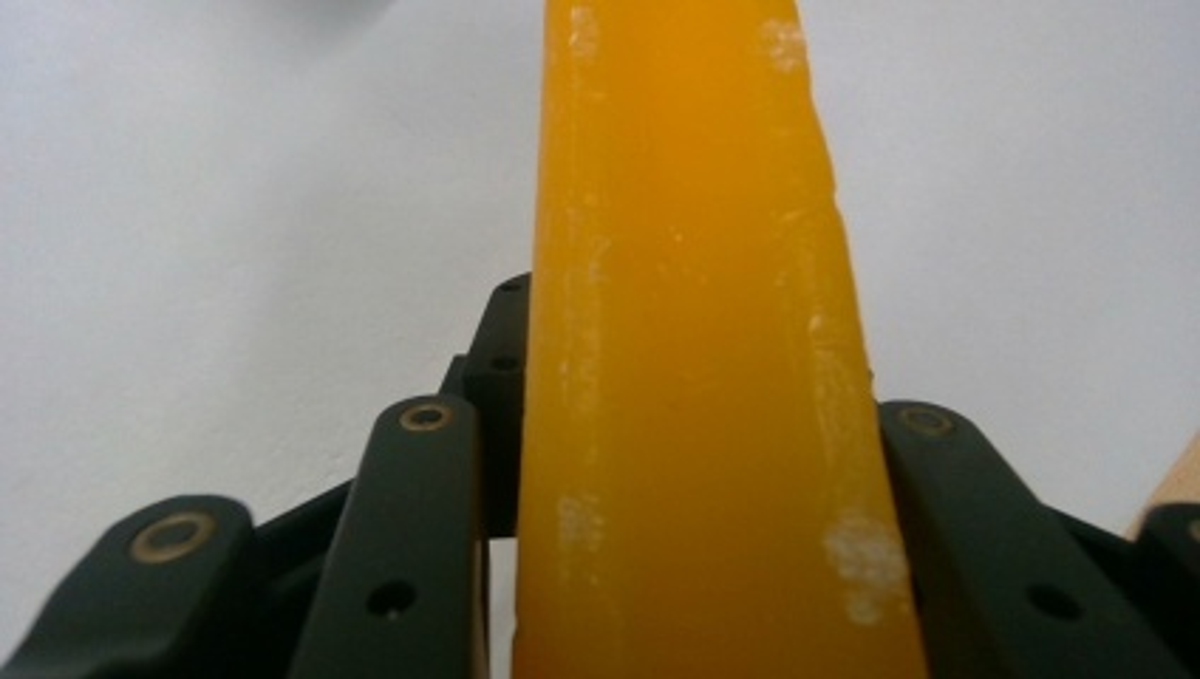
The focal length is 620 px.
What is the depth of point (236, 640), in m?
0.059
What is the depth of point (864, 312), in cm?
16.4
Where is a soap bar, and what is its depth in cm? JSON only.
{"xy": [711, 550], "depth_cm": 6.4}
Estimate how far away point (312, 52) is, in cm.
17.0
